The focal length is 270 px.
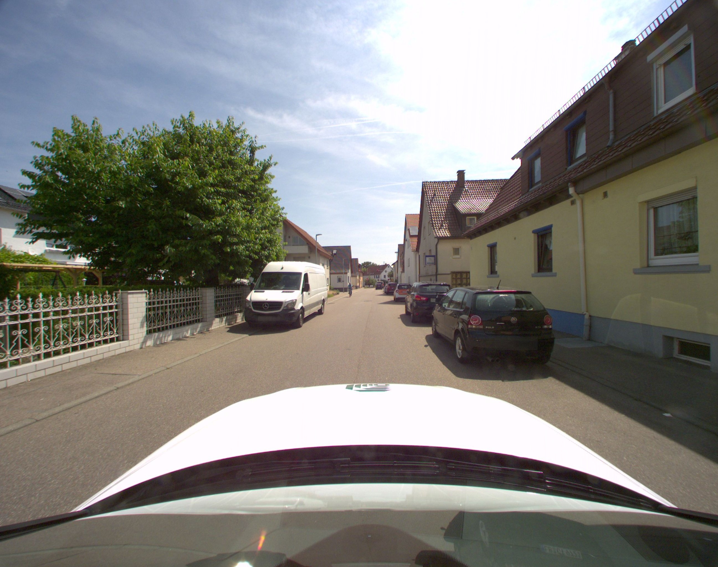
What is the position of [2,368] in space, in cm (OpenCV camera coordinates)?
(-572, 134, 424)

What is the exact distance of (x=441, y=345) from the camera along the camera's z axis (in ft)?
21.3

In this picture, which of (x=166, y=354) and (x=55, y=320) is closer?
(x=55, y=320)

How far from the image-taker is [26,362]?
179 inches

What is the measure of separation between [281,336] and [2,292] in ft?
25.2

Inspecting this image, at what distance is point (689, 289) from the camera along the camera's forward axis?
434 cm

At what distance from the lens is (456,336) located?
18.0 feet

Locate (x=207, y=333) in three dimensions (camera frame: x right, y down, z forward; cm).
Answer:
(-509, 165, 873)

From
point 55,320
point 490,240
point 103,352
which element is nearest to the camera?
point 55,320

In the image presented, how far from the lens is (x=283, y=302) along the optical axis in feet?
30.4

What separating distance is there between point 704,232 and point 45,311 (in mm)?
10981

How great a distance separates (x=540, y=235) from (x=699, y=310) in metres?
5.11

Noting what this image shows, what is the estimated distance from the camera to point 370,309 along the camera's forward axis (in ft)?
53.2

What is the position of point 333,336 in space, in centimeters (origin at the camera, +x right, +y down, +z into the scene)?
(-89, 160, 793)

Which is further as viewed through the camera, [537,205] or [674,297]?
[537,205]

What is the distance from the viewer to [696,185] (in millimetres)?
4203

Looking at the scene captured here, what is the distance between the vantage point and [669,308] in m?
4.64

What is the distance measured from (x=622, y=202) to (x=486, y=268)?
271 inches

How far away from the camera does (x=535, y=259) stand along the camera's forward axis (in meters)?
8.55

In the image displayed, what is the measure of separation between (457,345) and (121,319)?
7.55m

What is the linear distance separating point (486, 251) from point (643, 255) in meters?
7.17

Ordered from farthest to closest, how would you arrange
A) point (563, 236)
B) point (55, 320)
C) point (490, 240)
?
point (490, 240), point (563, 236), point (55, 320)
